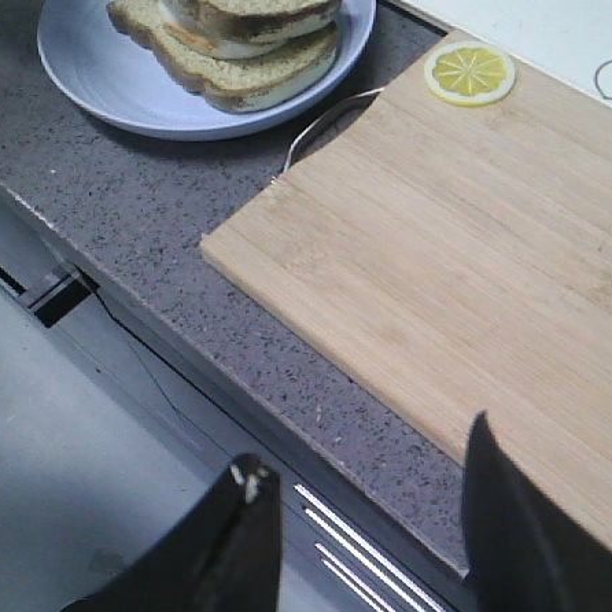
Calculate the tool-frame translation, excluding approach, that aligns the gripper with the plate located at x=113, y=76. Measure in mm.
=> left: 170mm / up: 60mm
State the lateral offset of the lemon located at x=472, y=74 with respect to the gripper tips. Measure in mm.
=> right: 70mm
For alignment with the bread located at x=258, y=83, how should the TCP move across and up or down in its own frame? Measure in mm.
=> left: 66mm / up: 57mm
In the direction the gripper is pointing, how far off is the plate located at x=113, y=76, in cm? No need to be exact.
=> ~39cm
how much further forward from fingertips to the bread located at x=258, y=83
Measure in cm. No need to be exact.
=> ~36cm
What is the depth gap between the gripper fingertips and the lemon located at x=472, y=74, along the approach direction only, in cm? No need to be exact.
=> ~36cm
